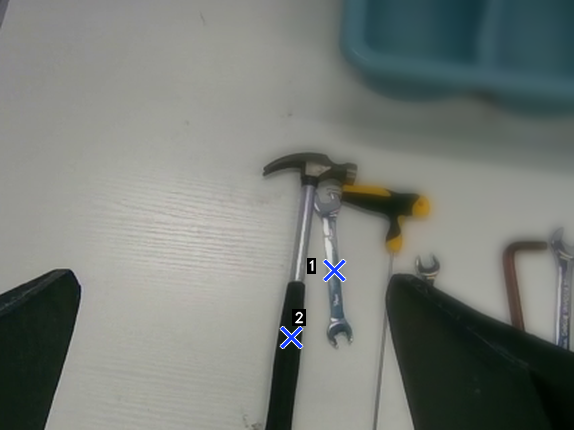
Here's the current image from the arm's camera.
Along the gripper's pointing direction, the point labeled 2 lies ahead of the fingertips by 11.2 cm.
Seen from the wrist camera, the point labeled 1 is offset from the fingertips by 7.4 cm to the right.
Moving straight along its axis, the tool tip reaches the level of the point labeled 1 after 16.9 cm.
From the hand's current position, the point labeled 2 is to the right.
